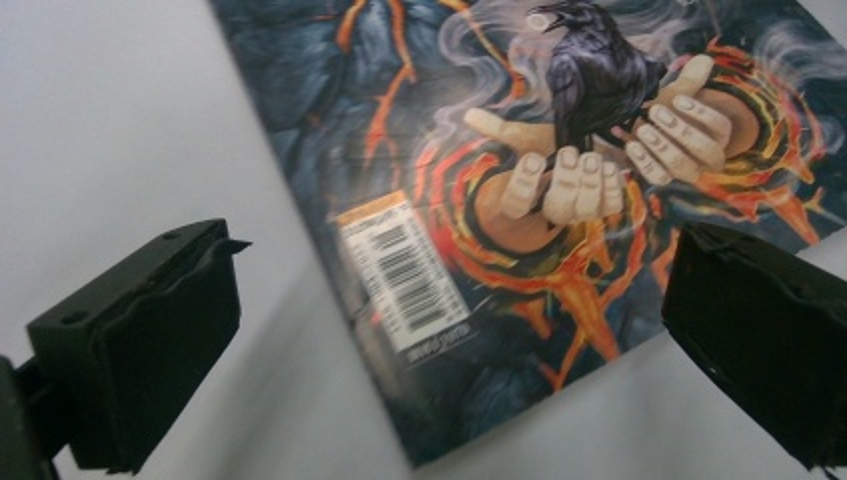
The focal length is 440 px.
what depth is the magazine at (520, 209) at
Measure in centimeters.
The camera is 13.2 centimeters from the magazine at (520, 209).

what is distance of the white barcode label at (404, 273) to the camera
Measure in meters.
Looks like 0.124 meters.

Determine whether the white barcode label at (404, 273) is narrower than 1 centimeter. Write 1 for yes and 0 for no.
0

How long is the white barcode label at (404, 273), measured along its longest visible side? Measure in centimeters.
Estimated 4.3 centimeters.

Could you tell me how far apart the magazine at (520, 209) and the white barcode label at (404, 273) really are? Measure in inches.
Close to 1.6 inches.

